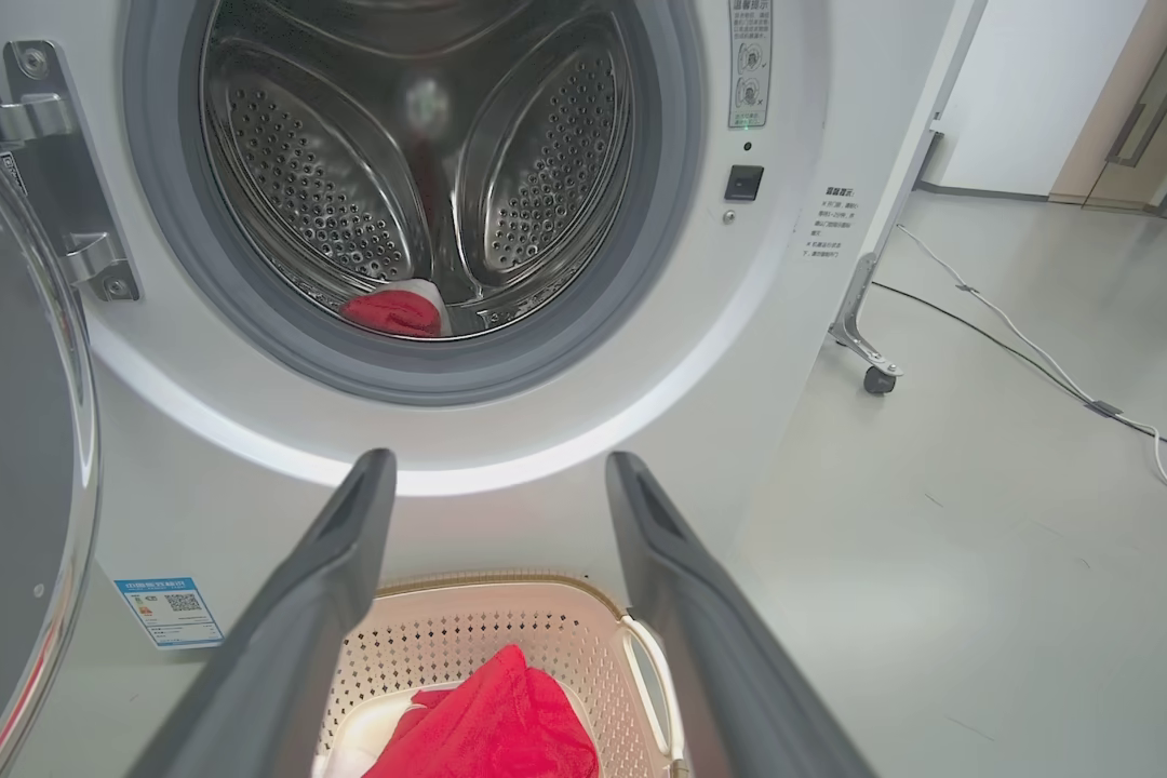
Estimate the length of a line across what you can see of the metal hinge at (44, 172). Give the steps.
Physical size ≈ 11.3 cm
Edges: (4, 48), (82, 285)
Size in the image = sqrt((82 - 4)^2 + (285 - 48)^2) = 250 px
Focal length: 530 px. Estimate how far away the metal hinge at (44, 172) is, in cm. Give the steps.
Depth = focal length * physical size / size in the image = 530 * 11.3 / 250 = 24.0 cm
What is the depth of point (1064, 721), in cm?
49.4
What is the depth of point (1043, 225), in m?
2.207
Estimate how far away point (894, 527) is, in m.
0.709
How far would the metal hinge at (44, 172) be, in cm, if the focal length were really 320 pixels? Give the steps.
Depth = focal length * physical size / size in the image = 320 * 11.3 / 250 = 14.5 cm
